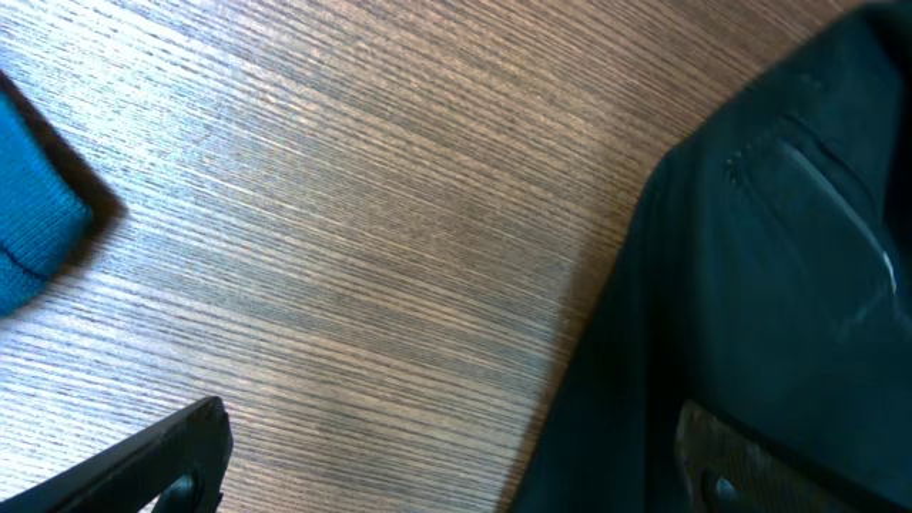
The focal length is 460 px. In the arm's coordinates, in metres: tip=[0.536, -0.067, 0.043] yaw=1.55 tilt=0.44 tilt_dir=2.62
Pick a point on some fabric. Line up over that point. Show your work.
Fabric: pixel (748, 322)
Going straight down, the gripper lands at: (417, 353)
Gap right in the picture ≈ 0.122 m
Gap up in the picture ≈ 0.007 m
Picture right, in the arm's axes = (cos(yaw), sin(yaw)) = (cos(1.55), sin(1.55)) = (0.021, 1.000)
Picture up, in the arm's axes = (-sin(yaw), cos(yaw)) = (-1.000, 0.021)
Move = gap right × picture right + gap up × picture up = 0.122 × (0.021, 1.000) + 0.007 × (-1.000, 0.021) = (-0.004, 0.122) m
Target = tip + move = (0.536, -0.067) + (-0.004, 0.122) = (0.532, 0.055) m
Length of the move = √((-0.004)² + 0.122²) = 0.122 m
Lined up before the move (within 0.02 m)? 0.122 ≥ 0.02, so no
